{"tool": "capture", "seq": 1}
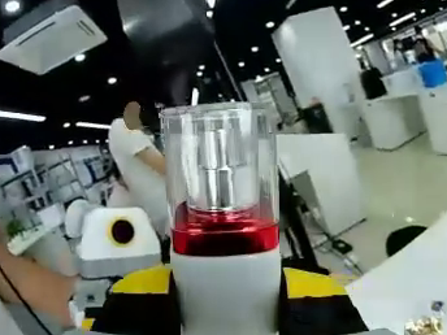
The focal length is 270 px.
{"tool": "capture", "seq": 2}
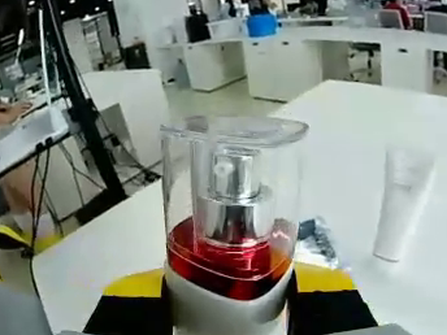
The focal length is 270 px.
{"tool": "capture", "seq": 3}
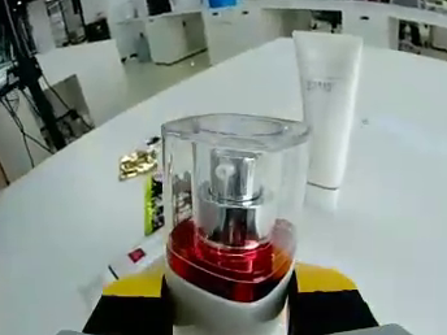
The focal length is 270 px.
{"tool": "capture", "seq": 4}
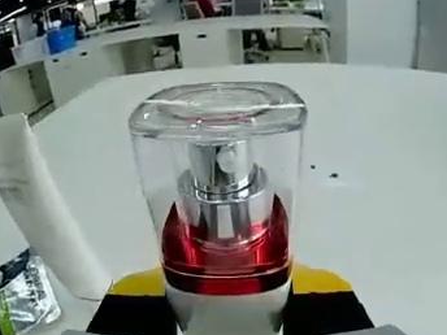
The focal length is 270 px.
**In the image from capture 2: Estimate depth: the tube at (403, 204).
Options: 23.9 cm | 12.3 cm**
23.9 cm

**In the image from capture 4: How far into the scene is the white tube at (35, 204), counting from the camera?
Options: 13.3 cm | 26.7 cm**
13.3 cm

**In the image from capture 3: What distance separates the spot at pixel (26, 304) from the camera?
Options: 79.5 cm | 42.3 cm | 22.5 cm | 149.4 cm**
22.5 cm

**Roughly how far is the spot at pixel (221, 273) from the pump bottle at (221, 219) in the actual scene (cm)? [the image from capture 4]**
1.6 cm

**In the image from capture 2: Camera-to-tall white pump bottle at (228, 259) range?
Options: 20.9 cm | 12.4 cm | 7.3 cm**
7.3 cm

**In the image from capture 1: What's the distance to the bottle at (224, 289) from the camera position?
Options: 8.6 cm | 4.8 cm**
8.6 cm

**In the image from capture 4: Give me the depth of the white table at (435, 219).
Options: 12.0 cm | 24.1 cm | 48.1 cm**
24.1 cm

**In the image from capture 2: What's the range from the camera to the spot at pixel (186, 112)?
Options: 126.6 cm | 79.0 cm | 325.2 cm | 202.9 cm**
325.2 cm

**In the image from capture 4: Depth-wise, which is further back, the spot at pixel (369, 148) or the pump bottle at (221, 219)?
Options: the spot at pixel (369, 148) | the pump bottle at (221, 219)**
the spot at pixel (369, 148)

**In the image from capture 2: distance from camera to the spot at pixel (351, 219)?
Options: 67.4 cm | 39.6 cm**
39.6 cm

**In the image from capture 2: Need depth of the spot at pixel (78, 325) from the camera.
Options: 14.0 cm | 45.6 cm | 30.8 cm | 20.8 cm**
30.8 cm

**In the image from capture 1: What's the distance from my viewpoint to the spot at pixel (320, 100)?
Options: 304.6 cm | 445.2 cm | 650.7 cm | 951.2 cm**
445.2 cm

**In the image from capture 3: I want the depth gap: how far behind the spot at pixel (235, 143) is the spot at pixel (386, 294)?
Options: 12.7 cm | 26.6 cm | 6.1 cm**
12.7 cm

